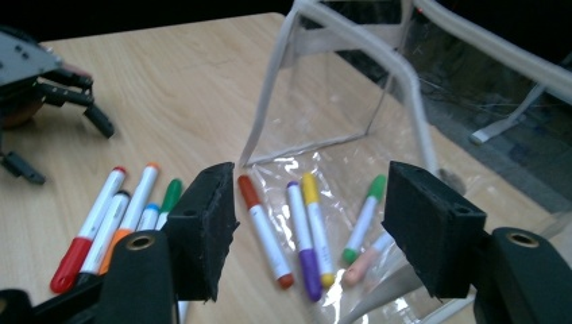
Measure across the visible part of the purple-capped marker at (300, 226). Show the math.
Actual size ≈ 13.0 cm
Opposite edges: (291, 183), (317, 300)
Size in the image = √((317 - 291)² + (300 - 183)²) = 120 px
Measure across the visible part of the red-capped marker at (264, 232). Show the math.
Actual size ≈ 13.2 cm
Opposite edges: (240, 176), (288, 286)
Size in the image = √((288 - 240)² + (286 - 176)²) = 120 px
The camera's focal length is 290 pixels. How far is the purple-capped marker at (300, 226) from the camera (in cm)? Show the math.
Depth = focal length · actual size / size in the image = 290 · 13.0 / 120 = 31.4 cm
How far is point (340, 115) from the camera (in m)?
0.470
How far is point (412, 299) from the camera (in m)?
0.291
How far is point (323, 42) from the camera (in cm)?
32.4
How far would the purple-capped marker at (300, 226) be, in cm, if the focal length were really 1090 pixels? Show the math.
Depth = focal length · actual size / size in the image = 1090 · 13.0 / 120 = 118.1 cm
